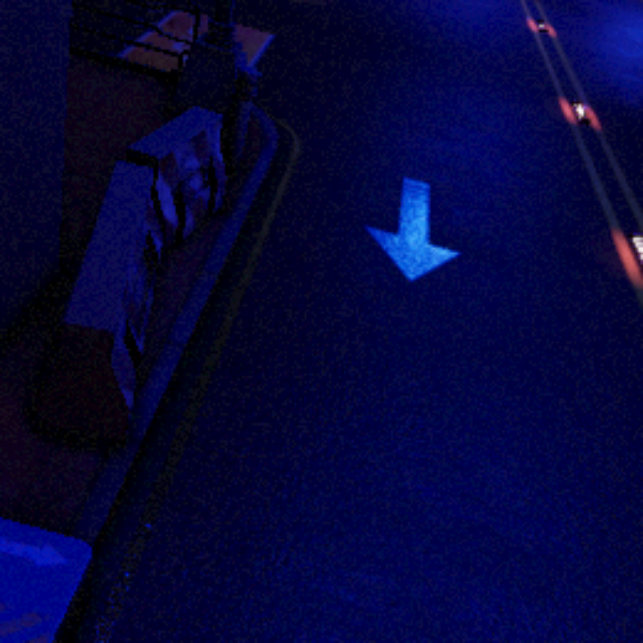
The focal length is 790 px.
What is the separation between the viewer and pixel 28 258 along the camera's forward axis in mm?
5904

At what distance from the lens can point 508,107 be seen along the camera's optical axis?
15616 mm

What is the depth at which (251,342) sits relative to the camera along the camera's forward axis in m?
6.95

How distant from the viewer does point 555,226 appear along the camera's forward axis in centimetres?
1120

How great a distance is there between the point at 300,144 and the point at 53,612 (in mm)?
8657

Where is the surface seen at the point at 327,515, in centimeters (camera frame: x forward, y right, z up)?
(535, 3, -136)

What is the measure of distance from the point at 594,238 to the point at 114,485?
8.25 meters

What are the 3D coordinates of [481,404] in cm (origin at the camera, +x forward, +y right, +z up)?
(706, 137, -78)

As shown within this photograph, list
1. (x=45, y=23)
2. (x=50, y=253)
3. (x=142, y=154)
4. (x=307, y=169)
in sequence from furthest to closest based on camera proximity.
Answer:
(x=307, y=169), (x=142, y=154), (x=50, y=253), (x=45, y=23)

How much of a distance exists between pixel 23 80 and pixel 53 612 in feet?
10.9

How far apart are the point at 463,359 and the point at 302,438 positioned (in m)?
2.25

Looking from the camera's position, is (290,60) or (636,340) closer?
(636,340)

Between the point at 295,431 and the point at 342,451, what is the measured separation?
391 millimetres

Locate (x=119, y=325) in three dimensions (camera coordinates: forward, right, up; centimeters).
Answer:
(512, -132, -5)

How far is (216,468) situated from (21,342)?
1.76 m

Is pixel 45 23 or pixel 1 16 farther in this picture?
pixel 45 23

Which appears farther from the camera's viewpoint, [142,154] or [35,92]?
[142,154]

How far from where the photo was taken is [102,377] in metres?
4.80

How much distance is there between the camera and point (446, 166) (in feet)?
39.7

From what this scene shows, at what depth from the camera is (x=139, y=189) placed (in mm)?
6359

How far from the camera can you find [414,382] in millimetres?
7090

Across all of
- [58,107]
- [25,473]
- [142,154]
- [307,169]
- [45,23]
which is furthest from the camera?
[307,169]

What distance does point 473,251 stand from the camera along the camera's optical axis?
32.3 ft
